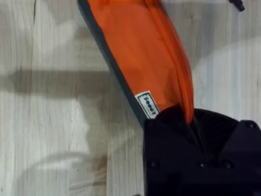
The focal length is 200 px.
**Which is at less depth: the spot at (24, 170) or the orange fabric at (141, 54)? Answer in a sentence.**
Between the spot at (24, 170) and the orange fabric at (141, 54), the one more in the foreground is the orange fabric at (141, 54).

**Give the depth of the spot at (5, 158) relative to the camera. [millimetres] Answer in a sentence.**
Looking through the camera, the spot at (5, 158) is about 227 mm away.

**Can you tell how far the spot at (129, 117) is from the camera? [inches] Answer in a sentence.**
The distance between the lens and the spot at (129, 117) is 10.5 in.

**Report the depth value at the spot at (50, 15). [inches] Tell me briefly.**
The spot at (50, 15) sits 9.7 in from the camera.

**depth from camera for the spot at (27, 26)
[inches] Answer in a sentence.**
The camera is separated from the spot at (27, 26) by 9.5 in.

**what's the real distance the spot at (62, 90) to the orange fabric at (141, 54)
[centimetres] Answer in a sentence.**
A string stretched from the spot at (62, 90) to the orange fabric at (141, 54) would measure 11.3 cm.

